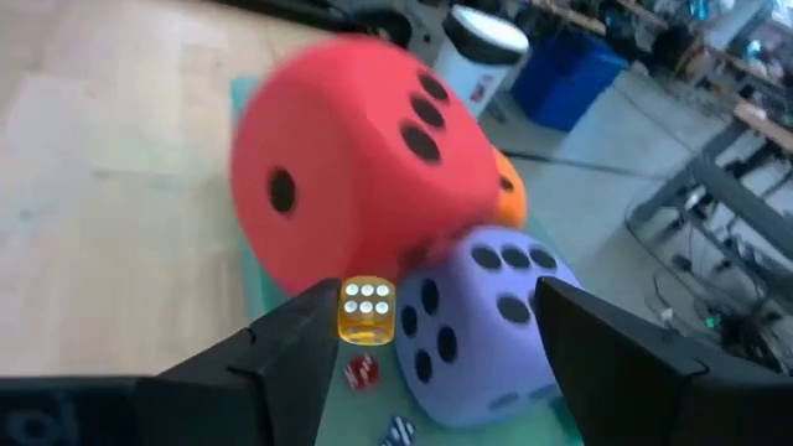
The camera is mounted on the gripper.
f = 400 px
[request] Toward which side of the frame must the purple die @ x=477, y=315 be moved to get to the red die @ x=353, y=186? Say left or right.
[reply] Left
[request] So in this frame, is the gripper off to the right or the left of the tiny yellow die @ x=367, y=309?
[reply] Right
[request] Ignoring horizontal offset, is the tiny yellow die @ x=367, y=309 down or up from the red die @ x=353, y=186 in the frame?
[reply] Down
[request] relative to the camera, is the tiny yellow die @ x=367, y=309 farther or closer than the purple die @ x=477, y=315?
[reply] Closer
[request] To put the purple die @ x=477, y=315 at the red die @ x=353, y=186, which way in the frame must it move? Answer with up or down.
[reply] Up
